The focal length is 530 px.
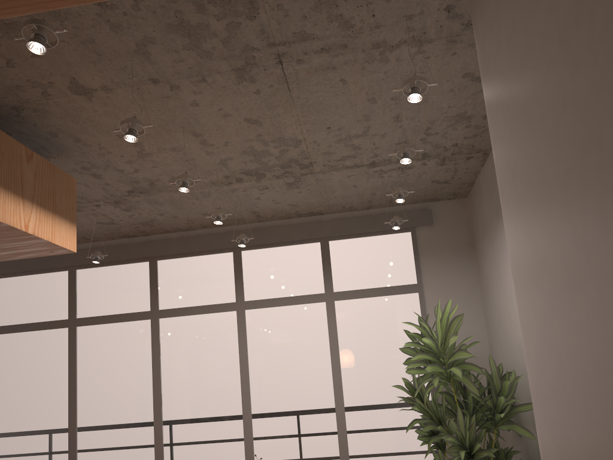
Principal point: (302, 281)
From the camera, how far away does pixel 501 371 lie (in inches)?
192

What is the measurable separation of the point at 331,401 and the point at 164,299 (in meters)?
2.25

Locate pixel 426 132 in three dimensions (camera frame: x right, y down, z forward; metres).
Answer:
(0.98, -1.18, 4.17)

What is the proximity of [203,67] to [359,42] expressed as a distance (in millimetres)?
910

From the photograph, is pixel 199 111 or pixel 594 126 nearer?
pixel 594 126

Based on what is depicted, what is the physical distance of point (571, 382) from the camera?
4.48ft

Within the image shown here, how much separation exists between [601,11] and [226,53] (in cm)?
234

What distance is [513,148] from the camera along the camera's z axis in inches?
64.8

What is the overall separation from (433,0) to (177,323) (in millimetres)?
4415

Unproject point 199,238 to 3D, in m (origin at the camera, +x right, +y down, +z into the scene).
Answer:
(-1.20, -0.50, 6.17)

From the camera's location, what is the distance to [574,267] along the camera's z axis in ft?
4.15

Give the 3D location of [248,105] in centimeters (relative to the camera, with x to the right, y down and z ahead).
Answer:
(-36, -118, 356)

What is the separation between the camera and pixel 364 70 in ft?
10.7

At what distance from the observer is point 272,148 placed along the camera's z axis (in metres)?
4.23

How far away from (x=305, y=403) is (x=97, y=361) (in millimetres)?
2469

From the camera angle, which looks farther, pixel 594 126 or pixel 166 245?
pixel 166 245

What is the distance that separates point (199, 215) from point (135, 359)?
182 cm

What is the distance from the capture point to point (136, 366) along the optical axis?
6051 millimetres

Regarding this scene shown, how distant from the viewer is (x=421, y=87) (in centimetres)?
350

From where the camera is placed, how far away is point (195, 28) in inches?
108

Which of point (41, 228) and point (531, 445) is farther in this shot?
point (531, 445)

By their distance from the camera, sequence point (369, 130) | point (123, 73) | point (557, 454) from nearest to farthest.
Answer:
point (557, 454) → point (123, 73) → point (369, 130)

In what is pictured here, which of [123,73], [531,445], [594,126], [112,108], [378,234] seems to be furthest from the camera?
[378,234]
